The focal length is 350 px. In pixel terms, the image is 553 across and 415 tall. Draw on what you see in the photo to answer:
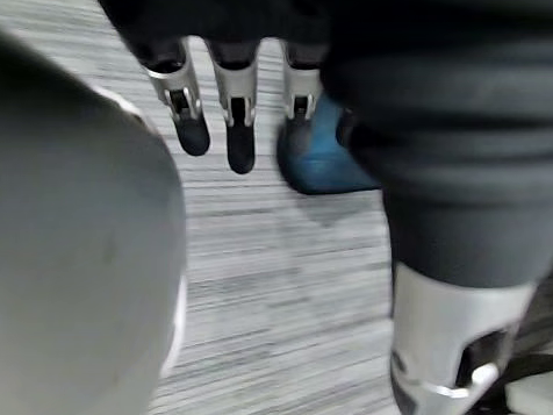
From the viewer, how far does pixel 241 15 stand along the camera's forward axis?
0.070 meters

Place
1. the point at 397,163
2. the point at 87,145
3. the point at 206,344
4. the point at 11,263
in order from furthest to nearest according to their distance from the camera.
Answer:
1. the point at 206,344
2. the point at 87,145
3. the point at 11,263
4. the point at 397,163

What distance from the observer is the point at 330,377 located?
70.8 cm

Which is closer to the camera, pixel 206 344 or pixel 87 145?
pixel 87 145

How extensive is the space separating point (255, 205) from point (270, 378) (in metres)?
0.327

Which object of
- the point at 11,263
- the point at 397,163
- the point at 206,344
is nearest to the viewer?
the point at 397,163

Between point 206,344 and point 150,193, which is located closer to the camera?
point 150,193

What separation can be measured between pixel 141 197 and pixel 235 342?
1.739 feet

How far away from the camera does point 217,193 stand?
0.627m

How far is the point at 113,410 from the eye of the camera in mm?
92

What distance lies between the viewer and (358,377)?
0.741 m

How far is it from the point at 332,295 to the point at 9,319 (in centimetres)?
70.0

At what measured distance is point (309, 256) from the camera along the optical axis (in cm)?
71.0

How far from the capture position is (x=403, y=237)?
0.205 ft

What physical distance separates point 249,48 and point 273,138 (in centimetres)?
58.3

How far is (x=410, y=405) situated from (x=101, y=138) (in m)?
0.139

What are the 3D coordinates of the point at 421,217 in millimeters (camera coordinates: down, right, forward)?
(2, 23, 58)

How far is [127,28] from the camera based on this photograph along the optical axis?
83 millimetres

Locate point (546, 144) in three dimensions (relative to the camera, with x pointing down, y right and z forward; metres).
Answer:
(-0.008, 0.036, 0.048)

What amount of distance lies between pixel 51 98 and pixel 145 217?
0.055 meters

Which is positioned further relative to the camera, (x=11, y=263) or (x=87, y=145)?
(x=87, y=145)

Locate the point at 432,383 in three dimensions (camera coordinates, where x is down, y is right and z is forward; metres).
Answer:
(0.036, 0.032, 0.071)

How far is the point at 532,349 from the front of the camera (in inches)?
41.12
